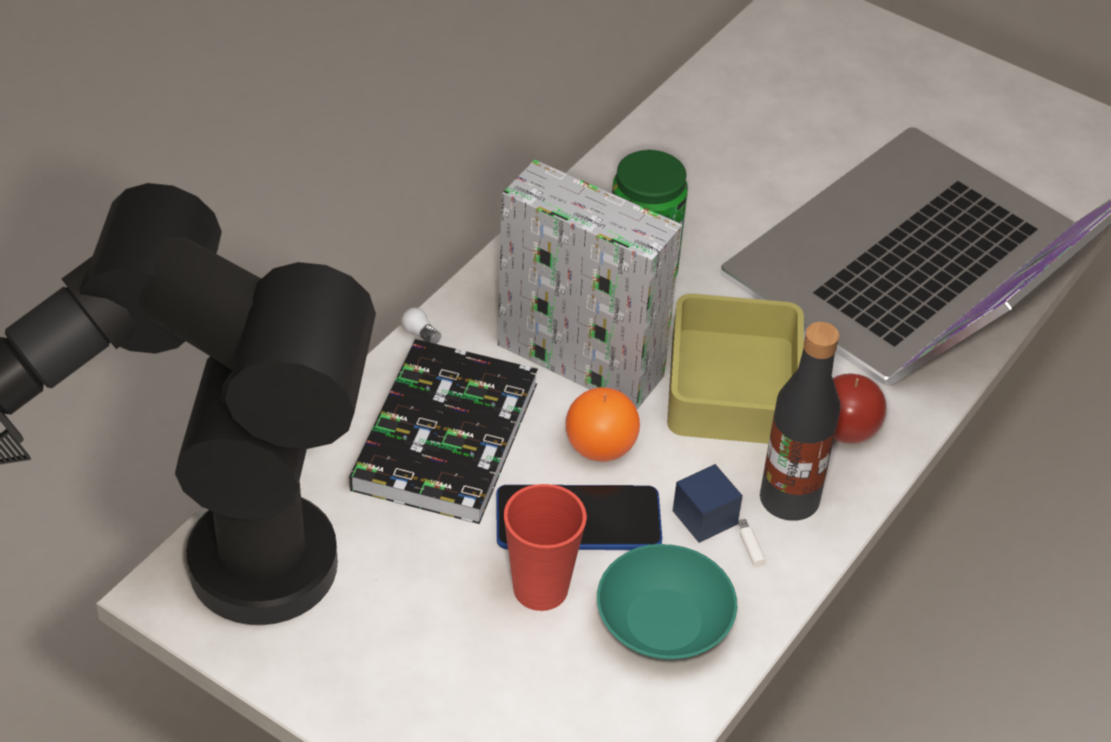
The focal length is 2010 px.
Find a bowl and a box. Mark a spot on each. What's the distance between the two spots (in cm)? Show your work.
Bowl: pixel (667, 601), depth ≈ 188.1 cm
Box: pixel (586, 282), depth ≈ 196.3 cm
Offset across the image ≈ 31.1 cm
Depth offset = 196.3 - 188.1 = 8.2 cm
Distance = sqrt(offset across the image^2 + depth offset^2) = sqrt(31.1^2 + 8.2^2) = 32.2 cm
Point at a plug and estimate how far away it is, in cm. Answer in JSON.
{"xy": [751, 544], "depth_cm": 192.2}
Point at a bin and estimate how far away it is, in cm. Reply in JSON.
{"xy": [731, 365], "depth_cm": 209.4}
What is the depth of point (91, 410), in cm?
300.0
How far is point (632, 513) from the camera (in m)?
1.946
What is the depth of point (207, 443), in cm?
168.0
